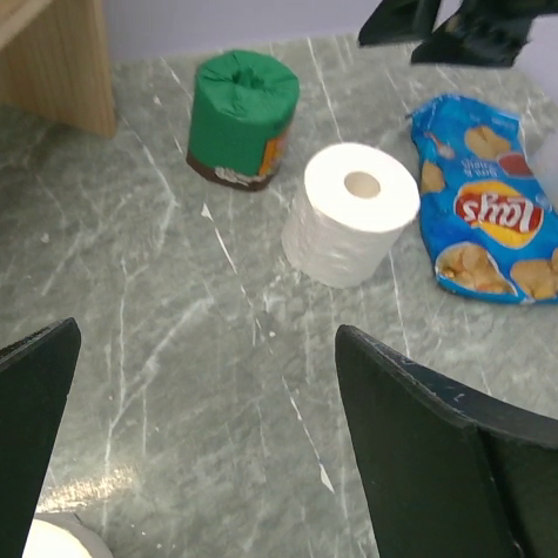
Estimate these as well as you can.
Suppose each object is pasted where the other one was. Is the white roll at pixel (356, 200) now to the left or right of the green-wrapped paper towel roll at pixel (246, 91)?
Answer: Left.
Explaining to a person looking back at the camera: is the white roll at pixel (356, 200) on their right or left relative to the green-wrapped paper towel roll at pixel (246, 91)?
Answer: Left.
To lose sight of the blue chip bag at pixel (499, 246) as quickly as possible by panning, which way should the camera go, right or left?
Answer: Left.
